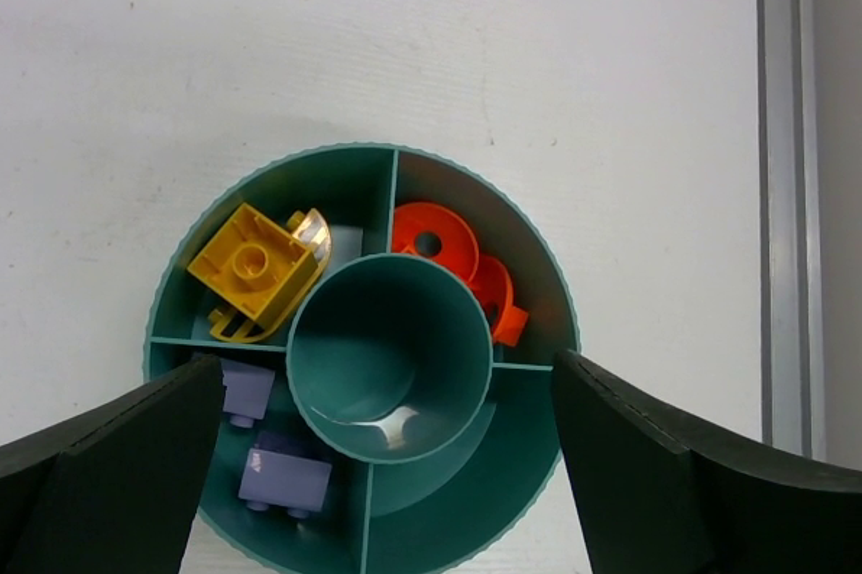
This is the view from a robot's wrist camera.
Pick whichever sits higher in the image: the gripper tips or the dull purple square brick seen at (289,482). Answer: The gripper tips.
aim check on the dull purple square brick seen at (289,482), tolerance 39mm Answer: No.
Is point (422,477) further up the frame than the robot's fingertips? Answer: No.
